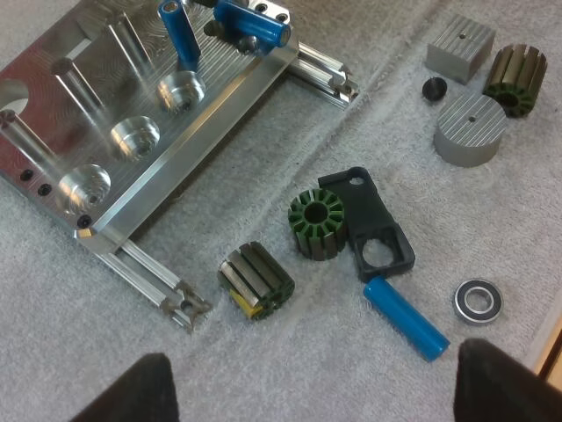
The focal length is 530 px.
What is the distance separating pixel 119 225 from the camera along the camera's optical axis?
1.282 feet

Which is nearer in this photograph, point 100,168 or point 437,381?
point 437,381

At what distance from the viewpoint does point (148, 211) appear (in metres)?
0.41

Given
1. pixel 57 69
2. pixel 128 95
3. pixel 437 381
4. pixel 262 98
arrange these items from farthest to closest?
pixel 262 98
pixel 128 95
pixel 57 69
pixel 437 381

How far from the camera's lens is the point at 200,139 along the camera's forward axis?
0.41 metres

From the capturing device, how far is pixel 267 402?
1.187 ft

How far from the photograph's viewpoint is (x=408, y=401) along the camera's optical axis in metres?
0.35

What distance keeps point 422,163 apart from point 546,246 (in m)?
0.11

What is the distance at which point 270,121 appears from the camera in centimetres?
46.4

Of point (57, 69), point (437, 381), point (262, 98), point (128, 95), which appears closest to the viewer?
point (437, 381)

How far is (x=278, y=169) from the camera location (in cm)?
44.2

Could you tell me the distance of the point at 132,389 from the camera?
82 mm

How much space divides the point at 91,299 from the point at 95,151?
0.370ft

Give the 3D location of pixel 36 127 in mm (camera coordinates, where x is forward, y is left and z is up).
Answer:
(421, 199, 73)

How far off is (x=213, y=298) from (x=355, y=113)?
7.65 inches

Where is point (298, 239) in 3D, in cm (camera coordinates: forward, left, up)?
(38.1, -0.5, -1.3)

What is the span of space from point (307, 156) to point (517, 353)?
0.21 meters

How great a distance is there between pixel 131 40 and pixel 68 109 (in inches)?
2.88

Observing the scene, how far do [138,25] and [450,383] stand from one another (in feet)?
1.23

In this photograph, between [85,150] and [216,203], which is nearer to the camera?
[85,150]

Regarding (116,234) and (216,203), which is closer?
(116,234)

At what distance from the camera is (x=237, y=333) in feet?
1.26

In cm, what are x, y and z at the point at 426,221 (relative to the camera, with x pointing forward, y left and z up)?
(40.3, -10.1, 0.0)
